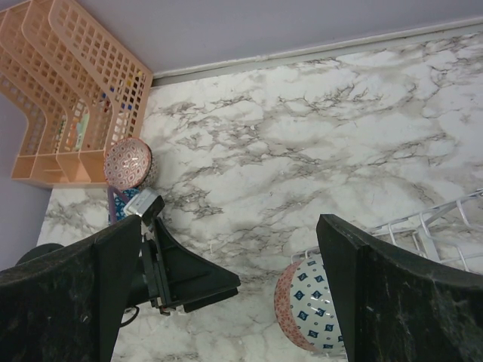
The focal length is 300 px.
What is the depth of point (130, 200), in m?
0.39
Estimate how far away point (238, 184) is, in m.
0.59
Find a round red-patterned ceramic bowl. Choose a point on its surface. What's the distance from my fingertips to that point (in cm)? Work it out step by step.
Where the fingertips would meet: pixel (229, 218), depth ≈ 14.9 cm
Round red-patterned ceramic bowl: pixel (128, 160), depth ≈ 64.7 cm
Ahead = object depth − fingertip depth = 64.7 − 14.9 = 49.8 cm
Right of the fingertips ≈ -24.2 cm
Down from the fingertips ≈ -6.7 cm
Straight-line distance = √(ahead² + right² + down²) = √(49.8² + (-24.2)² + (-6.7)²) = 55.8 cm
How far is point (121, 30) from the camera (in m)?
0.66
